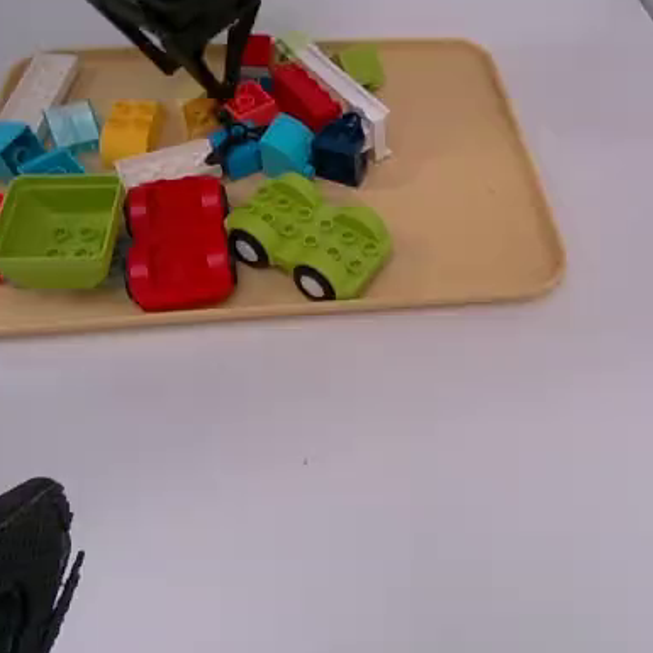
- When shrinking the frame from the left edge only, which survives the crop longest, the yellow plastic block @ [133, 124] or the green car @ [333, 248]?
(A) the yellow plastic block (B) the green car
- (B) the green car
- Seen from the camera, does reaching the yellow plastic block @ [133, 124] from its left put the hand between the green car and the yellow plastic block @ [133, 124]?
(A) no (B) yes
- (A) no
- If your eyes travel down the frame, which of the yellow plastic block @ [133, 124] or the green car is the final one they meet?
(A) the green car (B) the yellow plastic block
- (A) the green car
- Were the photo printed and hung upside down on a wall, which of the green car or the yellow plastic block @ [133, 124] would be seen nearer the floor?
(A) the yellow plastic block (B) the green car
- (A) the yellow plastic block
